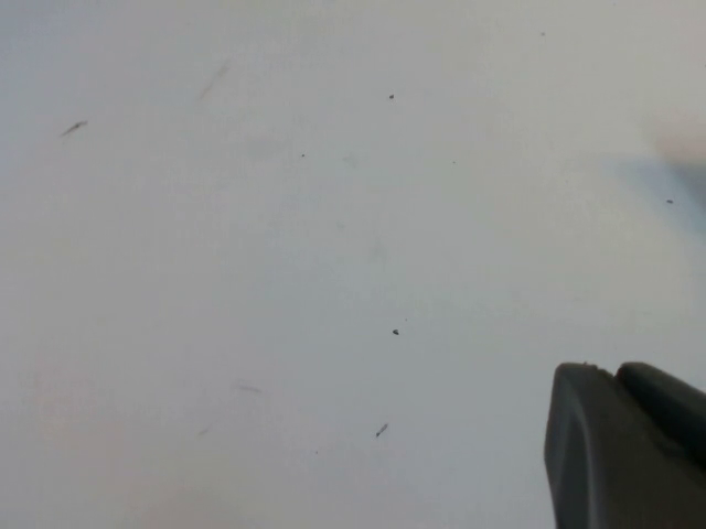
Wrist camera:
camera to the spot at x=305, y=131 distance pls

447 millimeters.

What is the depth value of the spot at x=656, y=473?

78 millimeters.

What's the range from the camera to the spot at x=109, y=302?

359 millimeters.

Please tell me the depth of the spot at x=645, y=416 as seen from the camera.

92 millimeters.

